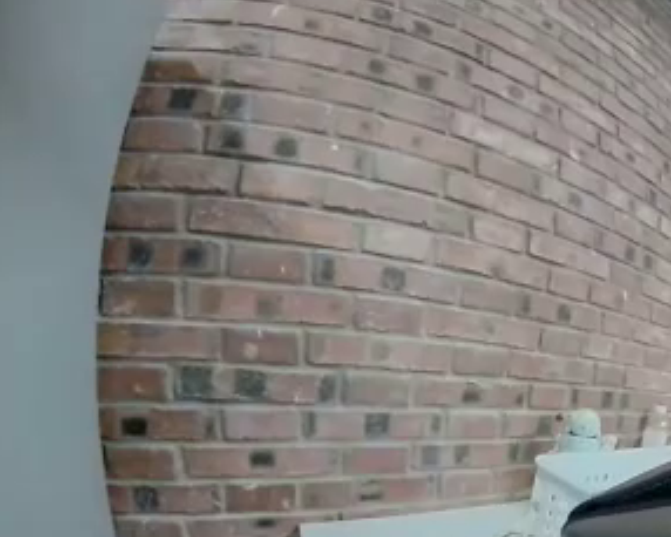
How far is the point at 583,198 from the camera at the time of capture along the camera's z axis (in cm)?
66.3

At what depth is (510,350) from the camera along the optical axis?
584 millimetres

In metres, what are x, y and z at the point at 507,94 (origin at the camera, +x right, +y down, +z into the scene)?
(0.307, -0.358, 0.660)

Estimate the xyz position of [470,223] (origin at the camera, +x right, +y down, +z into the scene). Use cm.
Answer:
(22.4, -8.5, 60.3)

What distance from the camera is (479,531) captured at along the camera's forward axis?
43.2 cm

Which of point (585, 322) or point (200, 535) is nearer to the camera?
point (200, 535)

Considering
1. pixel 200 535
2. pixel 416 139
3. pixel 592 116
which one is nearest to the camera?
pixel 200 535

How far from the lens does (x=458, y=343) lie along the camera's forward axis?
567 mm

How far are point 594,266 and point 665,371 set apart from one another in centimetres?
40.7

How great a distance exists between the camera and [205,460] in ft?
1.56

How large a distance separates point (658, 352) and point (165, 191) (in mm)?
1093

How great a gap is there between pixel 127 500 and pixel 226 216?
440 mm

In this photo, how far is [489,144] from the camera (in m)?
0.63

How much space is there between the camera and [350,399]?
20.63 inches

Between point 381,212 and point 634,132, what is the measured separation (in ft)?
2.36

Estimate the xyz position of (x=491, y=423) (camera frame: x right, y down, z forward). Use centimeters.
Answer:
(28.0, 27.0, 55.6)

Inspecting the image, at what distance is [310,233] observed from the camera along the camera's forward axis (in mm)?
554

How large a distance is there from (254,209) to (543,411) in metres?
0.63

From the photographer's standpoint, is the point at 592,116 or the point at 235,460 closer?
the point at 235,460

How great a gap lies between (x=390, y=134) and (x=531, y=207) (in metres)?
0.29

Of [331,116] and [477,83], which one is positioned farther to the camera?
[477,83]

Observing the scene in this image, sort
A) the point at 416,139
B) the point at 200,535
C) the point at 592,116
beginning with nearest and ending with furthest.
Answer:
the point at 200,535 < the point at 416,139 < the point at 592,116

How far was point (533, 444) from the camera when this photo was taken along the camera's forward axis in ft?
1.85
